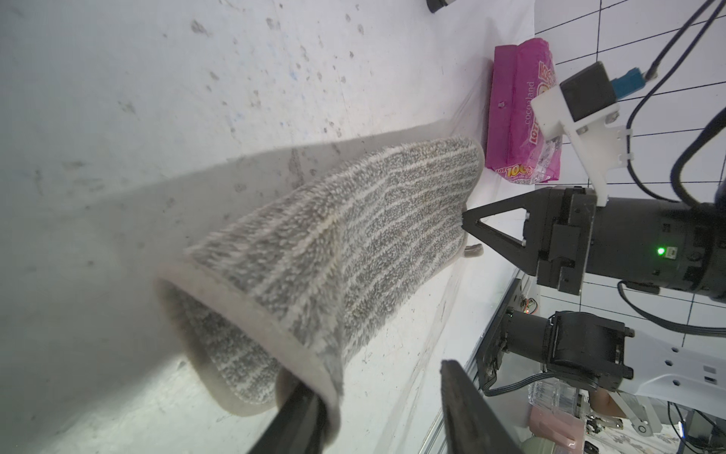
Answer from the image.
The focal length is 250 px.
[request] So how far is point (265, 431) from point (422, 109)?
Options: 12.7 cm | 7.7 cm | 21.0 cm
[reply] 21.0 cm
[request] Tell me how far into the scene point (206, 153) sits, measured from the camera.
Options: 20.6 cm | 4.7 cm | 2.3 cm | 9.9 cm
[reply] 9.9 cm
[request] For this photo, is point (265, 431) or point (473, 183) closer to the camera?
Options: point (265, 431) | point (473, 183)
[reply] point (265, 431)
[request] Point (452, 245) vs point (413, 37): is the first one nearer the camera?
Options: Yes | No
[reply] No
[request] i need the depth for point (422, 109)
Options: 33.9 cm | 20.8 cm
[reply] 20.8 cm
